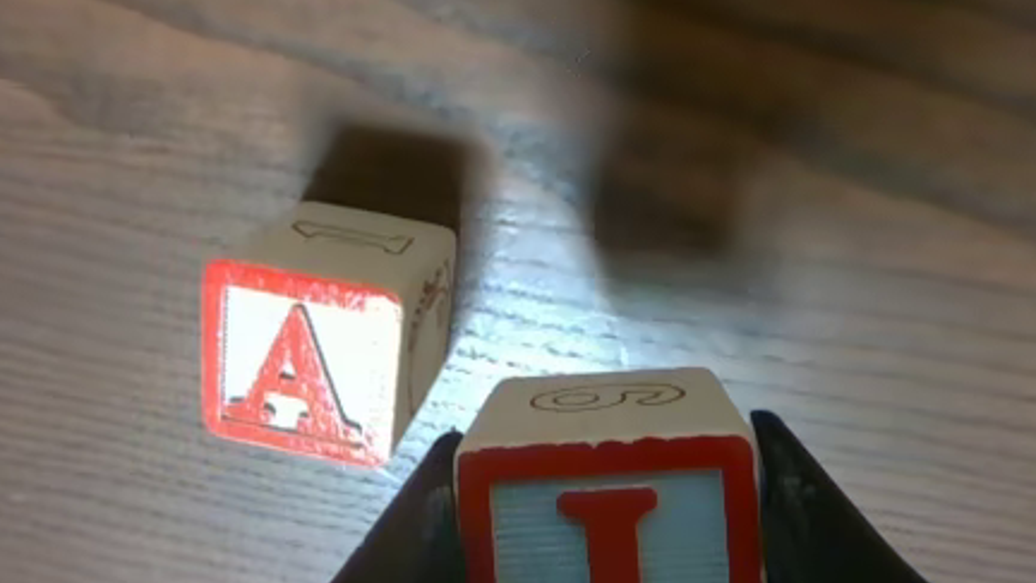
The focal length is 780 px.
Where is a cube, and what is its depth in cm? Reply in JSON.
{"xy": [324, 298], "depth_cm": 10.8}
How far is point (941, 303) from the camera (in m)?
0.130
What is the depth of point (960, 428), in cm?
13.6
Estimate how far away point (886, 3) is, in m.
0.119
